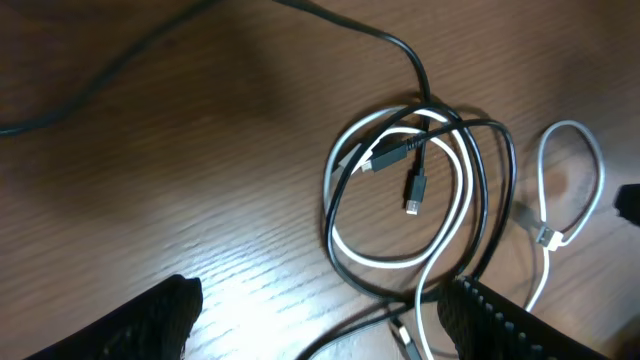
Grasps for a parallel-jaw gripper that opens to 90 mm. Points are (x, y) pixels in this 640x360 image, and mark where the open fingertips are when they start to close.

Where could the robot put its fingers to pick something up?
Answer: [[539, 271], [543, 200]]

